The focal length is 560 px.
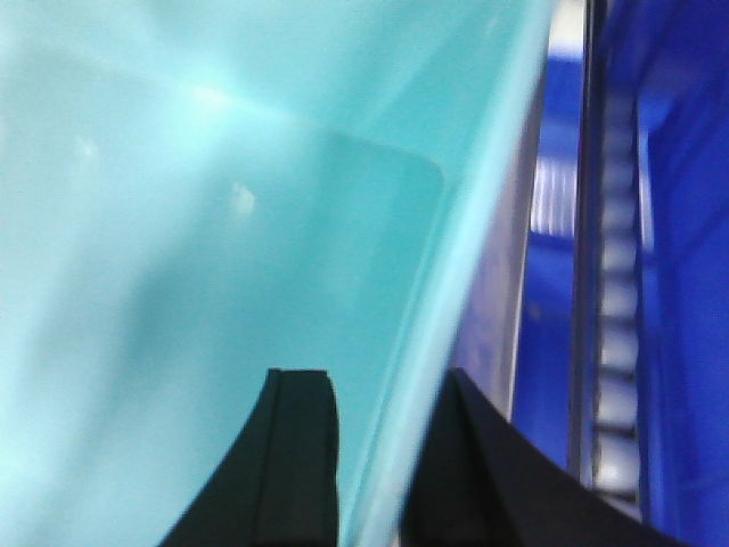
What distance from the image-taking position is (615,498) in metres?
0.32

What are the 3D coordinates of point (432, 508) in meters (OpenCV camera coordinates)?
(0.011, 0.039, 0.087)

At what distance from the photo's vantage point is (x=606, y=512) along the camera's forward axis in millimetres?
71

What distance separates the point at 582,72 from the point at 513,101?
0.995ft

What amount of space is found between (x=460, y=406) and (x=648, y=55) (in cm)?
41.6

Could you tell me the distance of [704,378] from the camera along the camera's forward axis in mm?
318

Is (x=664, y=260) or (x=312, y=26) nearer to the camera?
(x=312, y=26)

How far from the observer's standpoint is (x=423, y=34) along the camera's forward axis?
237mm

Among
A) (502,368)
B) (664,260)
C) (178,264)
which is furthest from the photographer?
(664,260)

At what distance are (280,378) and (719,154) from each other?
0.36 metres

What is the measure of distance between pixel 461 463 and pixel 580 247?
0.34 m

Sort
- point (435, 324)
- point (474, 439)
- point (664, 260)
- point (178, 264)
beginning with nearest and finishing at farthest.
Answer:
point (474, 439) < point (435, 324) < point (178, 264) < point (664, 260)

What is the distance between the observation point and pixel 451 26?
229mm

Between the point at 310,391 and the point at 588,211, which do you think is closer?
the point at 310,391

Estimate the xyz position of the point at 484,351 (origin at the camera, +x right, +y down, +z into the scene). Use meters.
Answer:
(0.063, 0.050, 0.293)

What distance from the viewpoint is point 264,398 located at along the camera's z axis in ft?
0.34

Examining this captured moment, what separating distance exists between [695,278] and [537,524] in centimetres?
33.6

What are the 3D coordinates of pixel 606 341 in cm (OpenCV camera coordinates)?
(15.9, 5.6, 37.0)

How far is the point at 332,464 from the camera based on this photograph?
3.54 inches

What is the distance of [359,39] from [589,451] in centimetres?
26.8

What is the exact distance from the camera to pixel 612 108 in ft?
1.50

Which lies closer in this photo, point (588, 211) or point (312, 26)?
point (312, 26)

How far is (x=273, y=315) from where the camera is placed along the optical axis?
19.8cm
